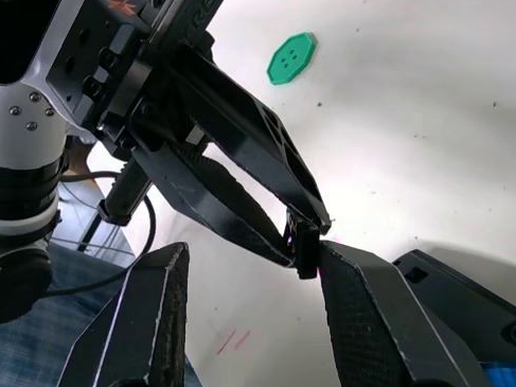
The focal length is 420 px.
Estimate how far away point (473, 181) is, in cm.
19.4
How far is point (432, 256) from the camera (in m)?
0.196
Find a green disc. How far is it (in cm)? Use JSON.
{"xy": [291, 57], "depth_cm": 33.5}
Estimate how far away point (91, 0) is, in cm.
12.6
